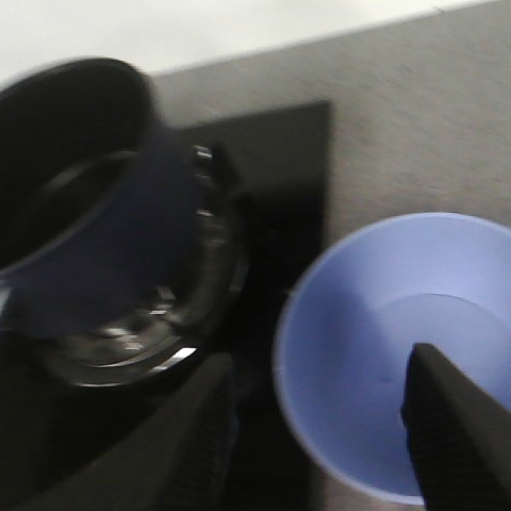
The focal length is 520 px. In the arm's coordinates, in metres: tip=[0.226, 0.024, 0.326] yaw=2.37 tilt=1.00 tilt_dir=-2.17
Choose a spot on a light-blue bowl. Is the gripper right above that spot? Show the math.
Light-blue bowl: at (450, 281)
Where the gripper would land: (414, 496)
Offset right in the image: about 0.034 m
Offset up in the image: about 0.123 m
Image right, in the arm's axes = (cos(yaw), sin(yaw)) = (cos(2.37), sin(2.37)) = (-0.717, 0.697)
Image up, in the arm's axes = (-sin(yaw), cos(yaw)) = (-0.697, -0.717)
Move = offset right * image right + offset up * image up = 0.034 * (-0.717, 0.697) + 0.123 * (-0.697, -0.717) = (-0.110, -0.064) m
Target = tip + move = (0.226, 0.024) + (-0.110, -0.064) = (0.116, -0.040) m
Length of the move = sqrt((-0.110)^2 + (-0.064)^2) = 0.127 m
Lined up (within 0.02 m)? 0.127 >= 0.02, so no
